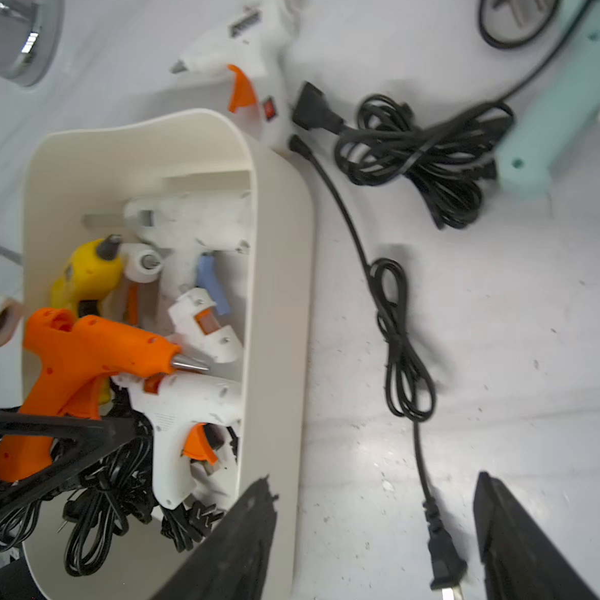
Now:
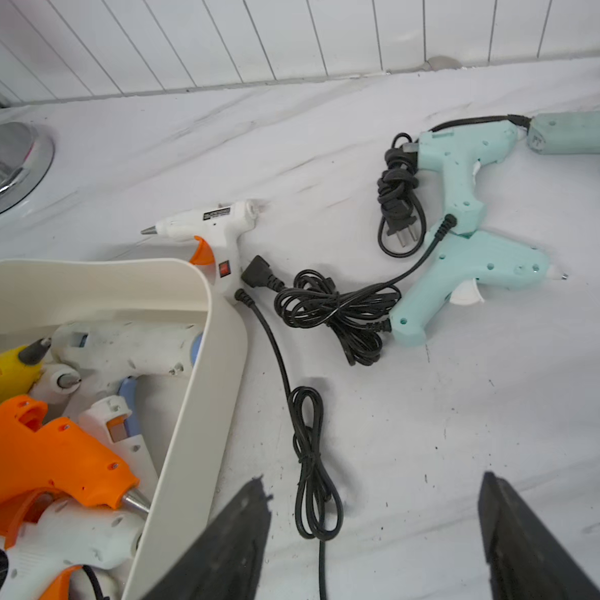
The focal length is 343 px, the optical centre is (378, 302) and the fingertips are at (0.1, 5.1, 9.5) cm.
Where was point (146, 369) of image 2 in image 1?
[215, 246]
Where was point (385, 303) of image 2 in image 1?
[488, 135]
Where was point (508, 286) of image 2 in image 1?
out of view
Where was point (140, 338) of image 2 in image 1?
[199, 214]
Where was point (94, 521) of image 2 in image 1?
[204, 391]
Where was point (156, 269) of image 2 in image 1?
[190, 126]
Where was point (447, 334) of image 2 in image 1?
[586, 169]
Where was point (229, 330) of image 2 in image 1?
[285, 195]
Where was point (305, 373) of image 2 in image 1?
[383, 239]
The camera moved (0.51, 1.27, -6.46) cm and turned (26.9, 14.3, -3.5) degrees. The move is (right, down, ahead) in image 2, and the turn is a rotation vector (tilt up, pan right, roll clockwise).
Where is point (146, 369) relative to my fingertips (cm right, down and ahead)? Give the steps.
Match in image 1: (215, 246)
Lens distortion: small
Without the rotation = (215, 246) rotated by (-26.9, -14.3, 3.5) degrees = (84, 401)
Parallax in x = 84 - 146 = -62 px
Pixels from centre = 84 - 378 = -294 px
Depth = (focal length * move right - pixels from centre * move ahead) / parallax = (343 * 0.51 - (-294) * (-6.46)) / (-62) = (174.93 - 1899.24) / (-62) = -1724.31 / (-62) = 27.8 cm
Right of the camera ≈ -18.8 cm
Down from the camera ≈ 5.0 cm
Offset = (right, down, depth) - fingertips = (-18.8, 5.0, 27.8) - (0.1, 5.1, 9.5) = (-18.9, -0.1, 18.3) cm
If I closed now, would that point be between the fingertips? no
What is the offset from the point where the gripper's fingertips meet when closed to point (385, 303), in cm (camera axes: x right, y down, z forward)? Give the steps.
Match in image 1: (488, 135)
Lens distortion: small, but non-square pixels can throw off triangulation
Estimated depth ≈ 27.2 cm
Right of the camera = (x - centre x) * depth / focal length = (385 - 378) * 27.2 / 343 = 0.6 cm
Down from the camera = (y - centre y) * depth / focal length = (303 - 302) * 27.2 / 343 = 0.1 cm
Offset = (right, down, depth) - fingertips = (0.6, 0.1, 27.2) - (0.1, 5.1, 9.5) = (0.5, -5.0, 17.7) cm
If I closed now, would that point be between the fingertips? no
